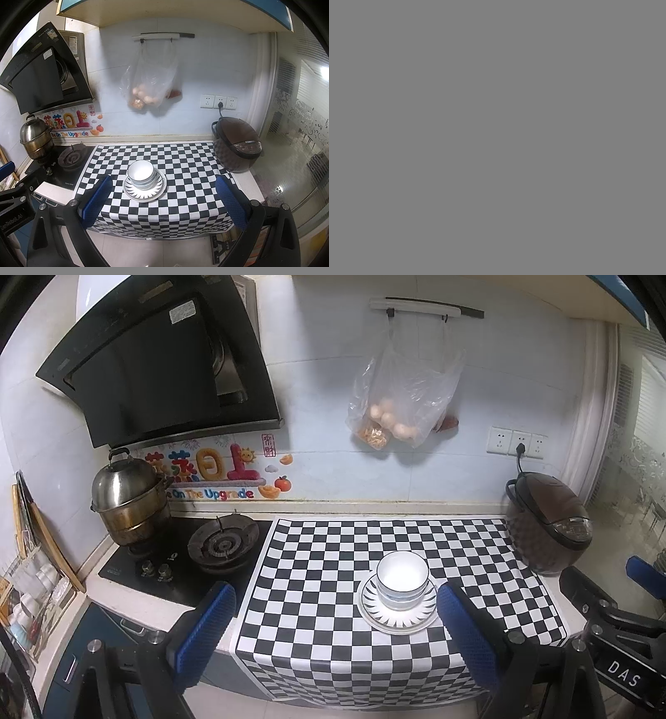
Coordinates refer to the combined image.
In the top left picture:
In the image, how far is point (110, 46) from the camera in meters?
0.474

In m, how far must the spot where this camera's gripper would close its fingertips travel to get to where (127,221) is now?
0.424

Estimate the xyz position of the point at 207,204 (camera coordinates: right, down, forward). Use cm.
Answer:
(15.6, 27.1, 43.5)

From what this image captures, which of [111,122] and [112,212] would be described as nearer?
[112,212]

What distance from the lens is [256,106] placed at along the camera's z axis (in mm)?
665

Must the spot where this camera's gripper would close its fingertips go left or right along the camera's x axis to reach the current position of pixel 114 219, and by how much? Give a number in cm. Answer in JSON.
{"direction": "left", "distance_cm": 21.0}

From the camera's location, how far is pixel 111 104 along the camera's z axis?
672 millimetres

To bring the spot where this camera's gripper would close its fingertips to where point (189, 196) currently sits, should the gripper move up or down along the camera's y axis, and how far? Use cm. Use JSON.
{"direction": "down", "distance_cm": 21.1}

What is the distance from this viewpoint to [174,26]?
0.437 metres

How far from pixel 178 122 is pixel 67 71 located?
0.683 metres

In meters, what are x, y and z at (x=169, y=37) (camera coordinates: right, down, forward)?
(0.007, -0.446, 0.455)

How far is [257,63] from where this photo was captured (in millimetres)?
534

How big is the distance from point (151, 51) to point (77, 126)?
0.692 metres

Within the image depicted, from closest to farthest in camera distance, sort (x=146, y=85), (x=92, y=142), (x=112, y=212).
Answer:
(x=112, y=212)
(x=146, y=85)
(x=92, y=142)

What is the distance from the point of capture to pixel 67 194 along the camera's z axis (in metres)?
0.427

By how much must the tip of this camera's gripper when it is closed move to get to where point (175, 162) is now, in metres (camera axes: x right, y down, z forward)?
(0.038, 0.105, 0.515)

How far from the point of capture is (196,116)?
0.733 metres

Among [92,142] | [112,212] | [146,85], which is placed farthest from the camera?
[92,142]

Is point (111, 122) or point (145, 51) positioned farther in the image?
point (111, 122)

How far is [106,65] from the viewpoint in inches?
21.04

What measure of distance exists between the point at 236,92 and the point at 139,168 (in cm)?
66.2

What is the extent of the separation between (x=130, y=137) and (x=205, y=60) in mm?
638

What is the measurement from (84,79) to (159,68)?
36.5 cm

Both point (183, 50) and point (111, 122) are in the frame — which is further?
point (111, 122)

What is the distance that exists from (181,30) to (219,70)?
0.933ft

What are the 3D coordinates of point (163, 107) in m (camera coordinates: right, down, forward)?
(-0.028, -0.156, 0.695)

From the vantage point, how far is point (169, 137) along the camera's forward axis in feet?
2.644
